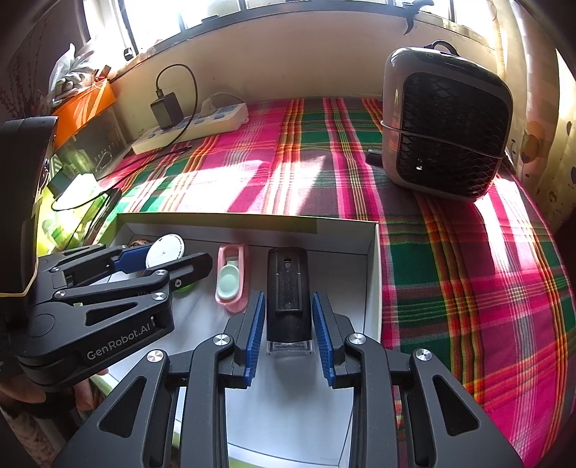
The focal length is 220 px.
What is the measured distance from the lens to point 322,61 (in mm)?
313

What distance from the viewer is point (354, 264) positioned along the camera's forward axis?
0.147 meters

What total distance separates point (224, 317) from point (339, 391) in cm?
8.7

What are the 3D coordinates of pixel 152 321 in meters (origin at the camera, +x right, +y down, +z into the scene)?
(-0.058, 0.035, 0.079)

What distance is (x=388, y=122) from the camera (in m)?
0.149

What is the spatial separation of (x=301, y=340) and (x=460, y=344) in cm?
10.8

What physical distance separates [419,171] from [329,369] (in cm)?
16.8

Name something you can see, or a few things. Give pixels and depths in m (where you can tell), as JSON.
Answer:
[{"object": "grey fan heater", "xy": [446, 126], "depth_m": 0.116}, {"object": "round white-lidded green jar", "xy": [166, 250], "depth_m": 0.141}, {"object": "shallow white box", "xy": [373, 252]}, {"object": "charger", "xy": [167, 110], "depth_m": 0.315}]

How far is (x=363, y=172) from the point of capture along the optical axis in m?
0.206

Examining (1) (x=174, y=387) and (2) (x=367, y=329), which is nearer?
(1) (x=174, y=387)

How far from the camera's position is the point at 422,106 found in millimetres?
116

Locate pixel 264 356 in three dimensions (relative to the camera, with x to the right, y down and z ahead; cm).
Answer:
(-1.3, 6.9, 12.1)

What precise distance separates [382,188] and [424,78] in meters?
0.112

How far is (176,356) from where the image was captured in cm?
6.9

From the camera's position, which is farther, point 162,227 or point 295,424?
point 162,227

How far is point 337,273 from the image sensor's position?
0.477 feet

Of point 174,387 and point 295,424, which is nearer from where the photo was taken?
point 174,387

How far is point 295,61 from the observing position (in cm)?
32.1
